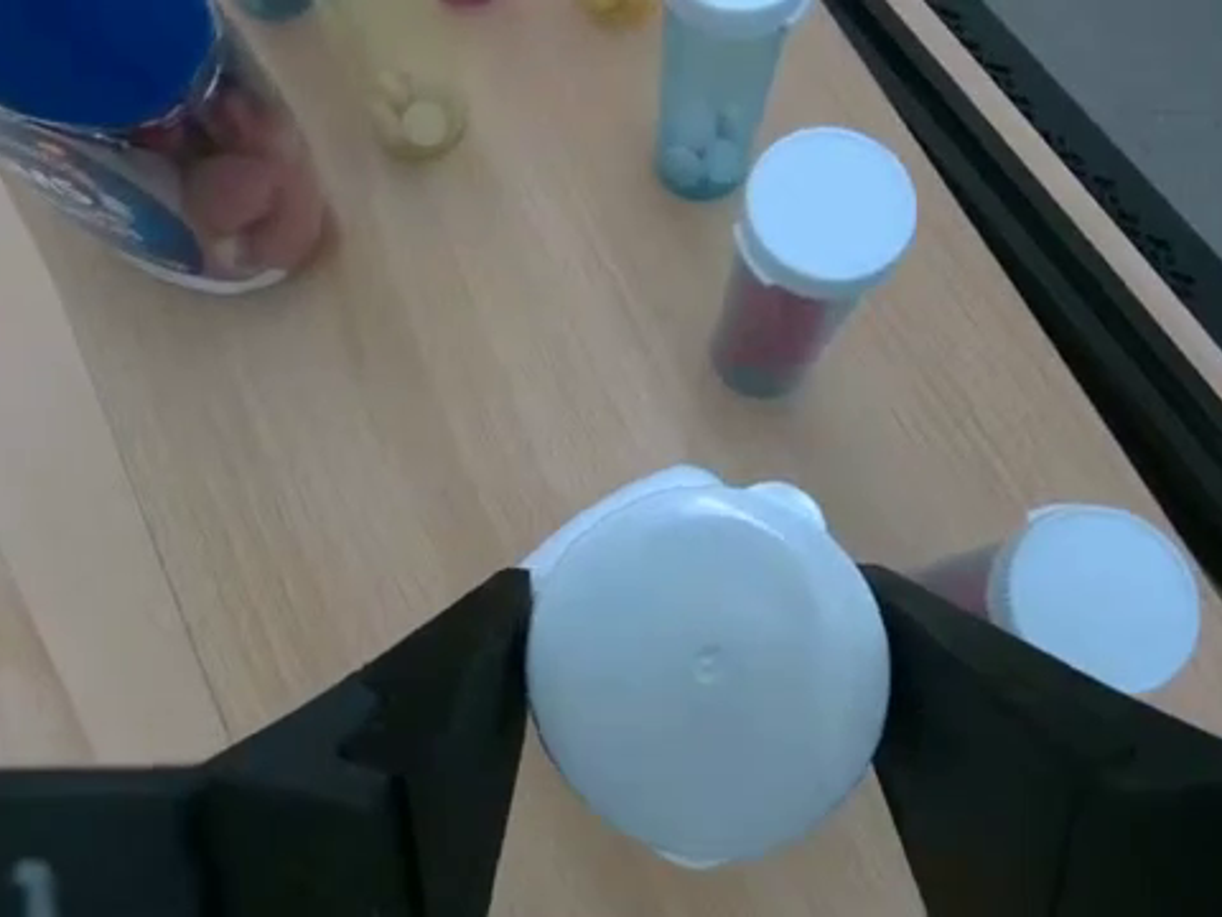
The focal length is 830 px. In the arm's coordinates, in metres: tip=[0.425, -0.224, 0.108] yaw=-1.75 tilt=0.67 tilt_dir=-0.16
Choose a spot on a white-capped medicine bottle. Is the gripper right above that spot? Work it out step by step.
White-capped medicine bottle: at (706, 668)
Spot straight below the gripper: (693, 606)
Gap right in the picture ≈ 0.000 m
Gap up in the picture ≈ -0.010 m
Picture right, in the arm's axes = (cos(yaw), sin(yaw)) = (cos(-1.75), sin(-1.75)) = (-0.178, -0.984)
Picture up, in the arm's axes = (-sin(yaw), cos(yaw)) = (0.984, -0.178)
Move = gap right × picture right + gap up × picture up = 0.000 × (-0.178, -0.984) + (-0.010) × (0.984, -0.178) = (-0.010, 0.002) m
Target = tip + move = (0.425, -0.224) + (-0.010, 0.002) = (0.415, -0.222) m
Distance to move = √((-0.010)² + 0.002²) = 0.010 m
Lined up (within 0.02 m)? 0.010 < 0.02, so yes
